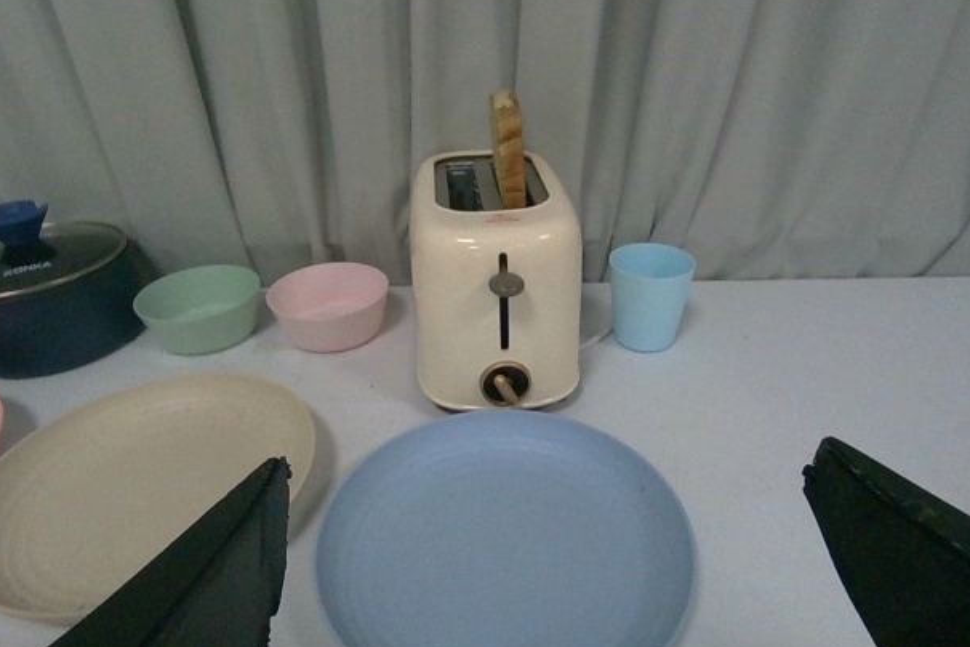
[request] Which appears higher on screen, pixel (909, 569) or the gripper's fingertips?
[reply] the gripper's fingertips
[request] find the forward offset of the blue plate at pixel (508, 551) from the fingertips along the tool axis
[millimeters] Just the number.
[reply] 197
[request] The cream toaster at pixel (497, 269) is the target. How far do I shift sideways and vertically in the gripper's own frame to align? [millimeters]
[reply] right 9 / down 125
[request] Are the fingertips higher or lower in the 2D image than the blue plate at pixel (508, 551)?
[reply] higher
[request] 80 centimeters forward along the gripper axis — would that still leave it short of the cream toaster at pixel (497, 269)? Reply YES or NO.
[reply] NO
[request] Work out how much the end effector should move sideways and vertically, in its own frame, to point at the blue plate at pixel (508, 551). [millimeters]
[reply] right 14 / down 257
